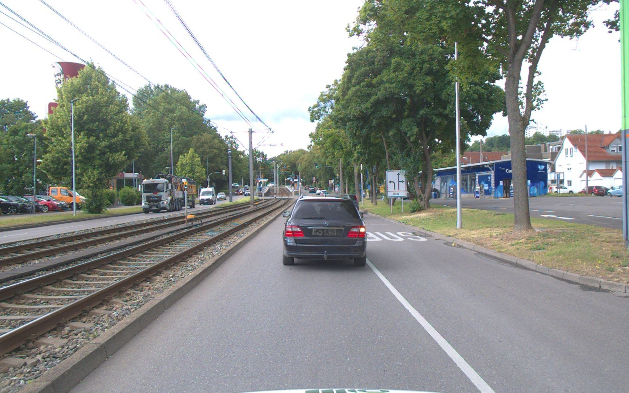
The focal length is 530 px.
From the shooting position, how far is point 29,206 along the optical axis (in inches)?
1654

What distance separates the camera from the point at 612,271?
9.11 meters

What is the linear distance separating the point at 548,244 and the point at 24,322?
432 inches

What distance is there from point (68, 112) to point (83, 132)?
1833mm

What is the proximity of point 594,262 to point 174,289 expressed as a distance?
7.48 metres

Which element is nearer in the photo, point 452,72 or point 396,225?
point 452,72

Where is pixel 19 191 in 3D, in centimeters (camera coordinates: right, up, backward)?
(-3084, 23, -5426)

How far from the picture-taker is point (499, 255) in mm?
12968

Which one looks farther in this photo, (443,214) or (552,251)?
(443,214)

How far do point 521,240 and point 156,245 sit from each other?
9851mm

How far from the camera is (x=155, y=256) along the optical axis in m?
12.8

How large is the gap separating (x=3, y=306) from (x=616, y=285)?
9.15 m

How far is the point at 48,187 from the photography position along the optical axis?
5371 centimetres

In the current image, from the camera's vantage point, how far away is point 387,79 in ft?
94.3

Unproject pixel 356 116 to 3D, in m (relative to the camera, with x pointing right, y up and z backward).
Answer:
(2.09, 4.17, -30.21)

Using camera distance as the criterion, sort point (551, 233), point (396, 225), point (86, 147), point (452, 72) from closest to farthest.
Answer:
point (551, 233) → point (452, 72) → point (396, 225) → point (86, 147)

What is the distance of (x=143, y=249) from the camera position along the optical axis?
1373 cm

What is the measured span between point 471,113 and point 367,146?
1110 cm

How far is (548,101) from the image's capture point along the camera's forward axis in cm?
1525

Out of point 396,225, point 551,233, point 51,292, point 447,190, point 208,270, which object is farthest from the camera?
point 447,190

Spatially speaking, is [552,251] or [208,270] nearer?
[208,270]

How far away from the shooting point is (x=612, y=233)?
43.3 ft

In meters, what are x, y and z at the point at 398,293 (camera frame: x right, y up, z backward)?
(1.23, -1.49, -8.25)
